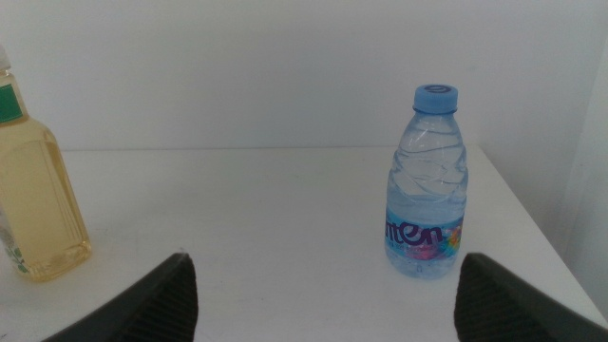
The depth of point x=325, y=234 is 44.7 cm.
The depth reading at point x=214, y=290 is 37.5 cm.
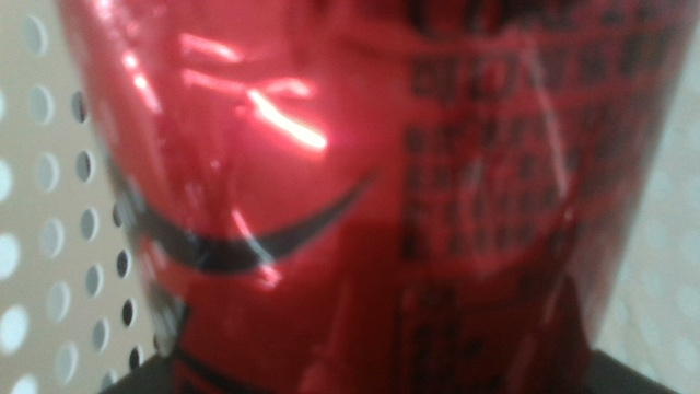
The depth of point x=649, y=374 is 22.3 cm.
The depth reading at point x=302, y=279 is 10.3 cm.
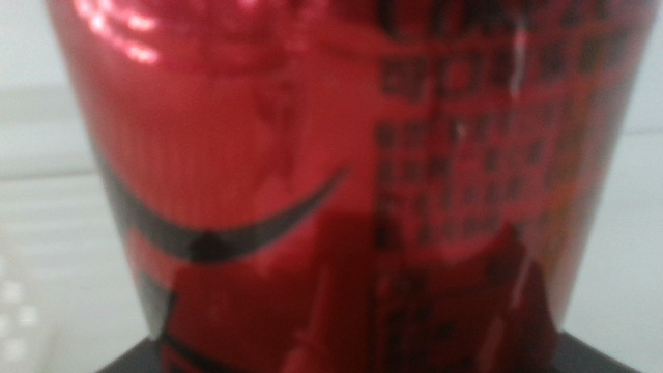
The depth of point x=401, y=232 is 13.4 cm.
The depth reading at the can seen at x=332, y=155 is 13.6 cm.
